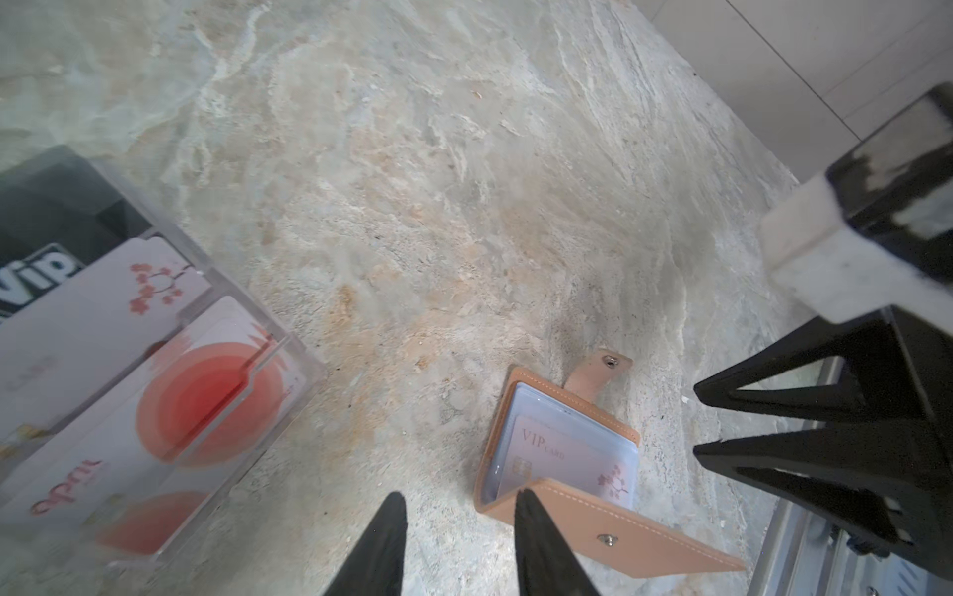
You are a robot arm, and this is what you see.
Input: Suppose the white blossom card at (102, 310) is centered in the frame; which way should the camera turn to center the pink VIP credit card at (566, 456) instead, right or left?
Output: right
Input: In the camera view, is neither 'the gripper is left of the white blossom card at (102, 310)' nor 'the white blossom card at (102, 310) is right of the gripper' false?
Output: no
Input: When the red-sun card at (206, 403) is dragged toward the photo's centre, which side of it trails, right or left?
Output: left
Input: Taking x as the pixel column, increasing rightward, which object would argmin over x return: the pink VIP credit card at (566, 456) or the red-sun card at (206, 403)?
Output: the red-sun card
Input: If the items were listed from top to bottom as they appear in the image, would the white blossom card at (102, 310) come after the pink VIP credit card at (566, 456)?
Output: no
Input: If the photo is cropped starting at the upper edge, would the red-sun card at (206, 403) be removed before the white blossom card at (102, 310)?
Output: no
